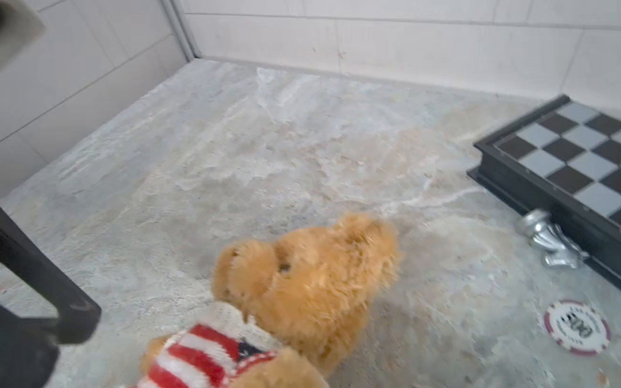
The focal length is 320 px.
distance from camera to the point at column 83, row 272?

approximately 0.376 meters

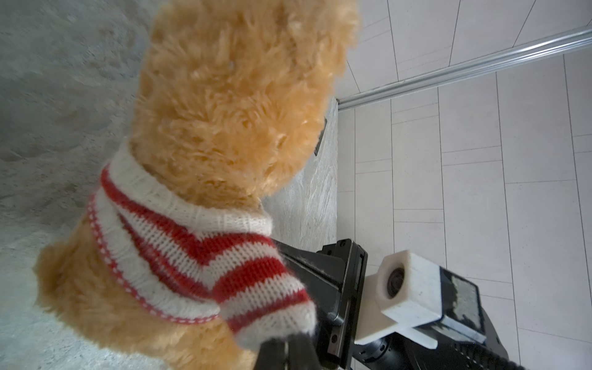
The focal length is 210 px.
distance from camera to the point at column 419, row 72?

approximately 0.647 meters

